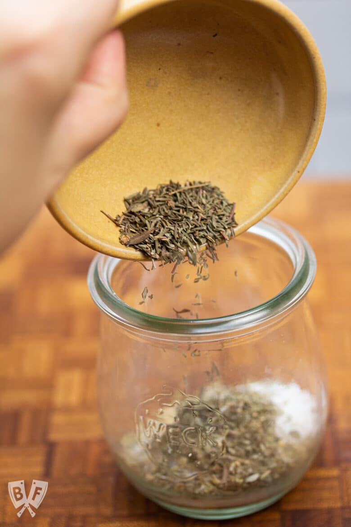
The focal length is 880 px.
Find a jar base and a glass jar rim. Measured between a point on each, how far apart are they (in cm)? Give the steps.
Jar base: at (219, 511), depth ≈ 27.7 cm
Glass jar rim: at (217, 323), depth ≈ 25.3 cm
Offset across the image ≈ 6.1 cm
Depth offset = 27.7 − 25.3 = 2.4 cm
Distance = √(offset across the image² + depth offset²) = √(6.1² + 2.4²) = 6.6 cm
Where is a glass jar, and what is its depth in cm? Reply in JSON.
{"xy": [212, 373], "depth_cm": 27.5}
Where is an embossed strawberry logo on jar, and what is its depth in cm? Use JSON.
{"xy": [180, 431], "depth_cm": 26.8}
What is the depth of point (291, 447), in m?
0.275
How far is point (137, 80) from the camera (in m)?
0.269
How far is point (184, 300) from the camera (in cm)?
30.6
